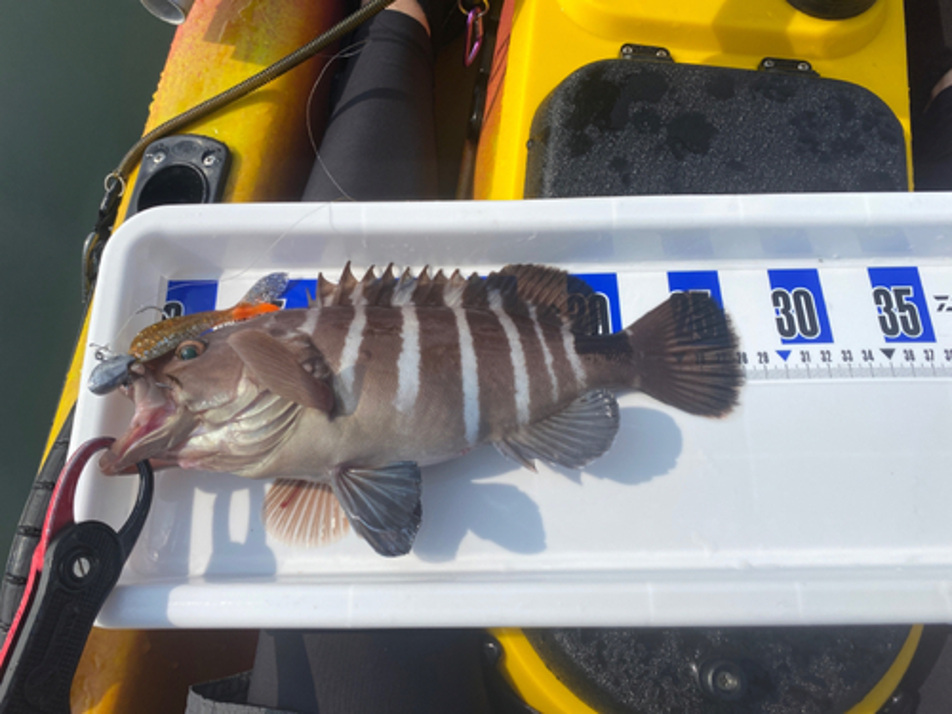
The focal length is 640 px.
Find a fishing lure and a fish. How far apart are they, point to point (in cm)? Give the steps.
Fishing lure: pixel (183, 332), depth ≈ 30.3 cm
Fish: pixel (414, 391), depth ≈ 27.8 cm
Difference across the image ≈ 11.5 cm
Depth difference = 30.3 - 27.8 = 2.5 cm
Total distance = √(difference across the image² + depth difference²) = √(11.5² + 2.5²) = 11.8 cm
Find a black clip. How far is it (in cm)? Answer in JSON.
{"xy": [787, 65], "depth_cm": 37.7}
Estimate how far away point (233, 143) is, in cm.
41.2
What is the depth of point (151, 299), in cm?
33.5
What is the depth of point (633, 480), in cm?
31.4
